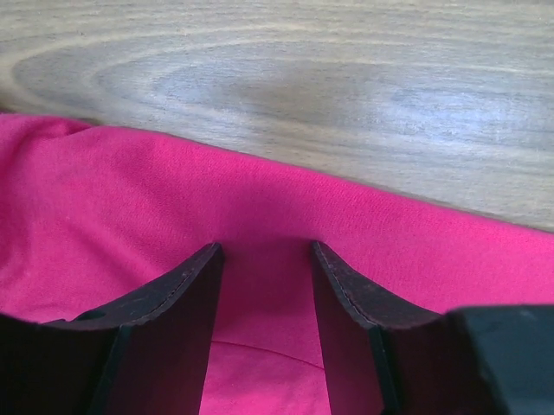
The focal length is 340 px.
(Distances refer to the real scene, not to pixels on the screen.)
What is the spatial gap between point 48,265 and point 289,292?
107 mm

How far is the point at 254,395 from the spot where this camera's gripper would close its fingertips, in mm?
71

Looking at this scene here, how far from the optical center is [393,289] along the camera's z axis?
5.94 inches

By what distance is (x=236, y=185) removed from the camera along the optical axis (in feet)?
0.452

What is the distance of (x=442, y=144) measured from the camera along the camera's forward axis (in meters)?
0.139

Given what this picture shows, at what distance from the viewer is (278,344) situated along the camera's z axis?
0.508 ft

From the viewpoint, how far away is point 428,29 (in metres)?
0.128

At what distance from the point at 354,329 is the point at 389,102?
0.101 meters

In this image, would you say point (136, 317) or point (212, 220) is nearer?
point (136, 317)

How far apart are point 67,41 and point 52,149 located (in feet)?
0.140

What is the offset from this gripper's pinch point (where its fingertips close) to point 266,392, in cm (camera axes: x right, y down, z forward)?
(0.0, 6.9, 0.9)

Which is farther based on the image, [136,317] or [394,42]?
[394,42]

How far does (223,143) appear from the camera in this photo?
14.1 centimetres

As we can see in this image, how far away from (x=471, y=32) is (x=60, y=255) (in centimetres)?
19.1

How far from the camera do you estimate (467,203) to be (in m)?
0.145

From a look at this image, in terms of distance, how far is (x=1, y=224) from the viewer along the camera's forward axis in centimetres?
14.4

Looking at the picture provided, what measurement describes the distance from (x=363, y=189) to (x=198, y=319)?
0.268 ft

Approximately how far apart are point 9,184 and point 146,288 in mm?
93

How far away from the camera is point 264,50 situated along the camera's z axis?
0.131 meters

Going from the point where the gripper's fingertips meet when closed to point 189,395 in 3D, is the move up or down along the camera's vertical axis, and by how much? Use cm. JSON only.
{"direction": "down", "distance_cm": 3.6}

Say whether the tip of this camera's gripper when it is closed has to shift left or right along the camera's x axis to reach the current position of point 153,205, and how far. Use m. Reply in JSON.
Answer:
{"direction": "left", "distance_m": 0.045}

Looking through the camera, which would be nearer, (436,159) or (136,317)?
(136,317)

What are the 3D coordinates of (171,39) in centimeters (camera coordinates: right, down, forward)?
(-4.2, -6.7, 13.0)

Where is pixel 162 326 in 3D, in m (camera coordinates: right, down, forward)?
(-0.026, 0.025, 0.074)

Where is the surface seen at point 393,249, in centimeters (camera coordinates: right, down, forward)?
(4.9, 1.6, 14.6)
